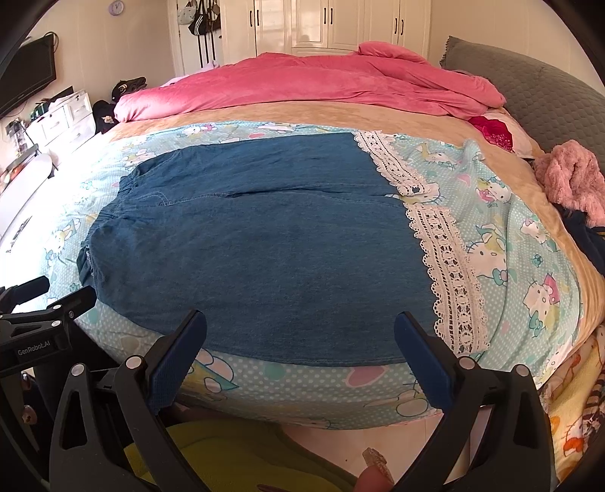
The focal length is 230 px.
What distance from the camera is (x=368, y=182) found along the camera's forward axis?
328mm

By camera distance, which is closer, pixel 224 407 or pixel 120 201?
pixel 224 407

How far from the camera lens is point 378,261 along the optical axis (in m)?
0.22

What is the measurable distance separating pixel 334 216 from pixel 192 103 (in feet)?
2.52

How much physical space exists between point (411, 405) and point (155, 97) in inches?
44.52

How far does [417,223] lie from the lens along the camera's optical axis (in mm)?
266

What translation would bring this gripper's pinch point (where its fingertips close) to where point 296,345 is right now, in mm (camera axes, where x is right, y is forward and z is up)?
(-4, 49, -42)

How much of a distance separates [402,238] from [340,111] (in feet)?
1.80

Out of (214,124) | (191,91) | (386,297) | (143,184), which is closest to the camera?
(386,297)

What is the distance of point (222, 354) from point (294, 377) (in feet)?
0.21

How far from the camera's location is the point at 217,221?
0.26 m

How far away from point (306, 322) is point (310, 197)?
0.16 m

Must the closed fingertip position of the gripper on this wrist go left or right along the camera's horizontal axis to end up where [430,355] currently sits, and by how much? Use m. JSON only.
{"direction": "right", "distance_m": 0.047}

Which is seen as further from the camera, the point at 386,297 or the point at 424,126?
the point at 424,126

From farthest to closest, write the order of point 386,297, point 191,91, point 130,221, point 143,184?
point 191,91 > point 143,184 > point 130,221 > point 386,297

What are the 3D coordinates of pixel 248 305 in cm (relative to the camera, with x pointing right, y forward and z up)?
(-4.5, 19.6, -5.0)

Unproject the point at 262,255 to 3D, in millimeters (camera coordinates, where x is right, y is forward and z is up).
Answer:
(-37, 228, -6)

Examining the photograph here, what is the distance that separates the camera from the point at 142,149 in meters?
0.48

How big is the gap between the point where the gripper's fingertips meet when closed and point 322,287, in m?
0.08

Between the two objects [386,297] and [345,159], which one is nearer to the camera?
[386,297]

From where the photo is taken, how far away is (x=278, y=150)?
38.8 cm

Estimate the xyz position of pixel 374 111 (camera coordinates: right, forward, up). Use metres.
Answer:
(0.247, 0.645, 0.457)

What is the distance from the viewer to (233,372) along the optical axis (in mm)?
176

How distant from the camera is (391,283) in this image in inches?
8.08

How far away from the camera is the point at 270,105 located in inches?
26.02

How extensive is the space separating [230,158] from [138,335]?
1.030 ft

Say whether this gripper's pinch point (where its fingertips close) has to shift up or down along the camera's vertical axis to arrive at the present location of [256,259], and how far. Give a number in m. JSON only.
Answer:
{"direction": "up", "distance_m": 0.027}
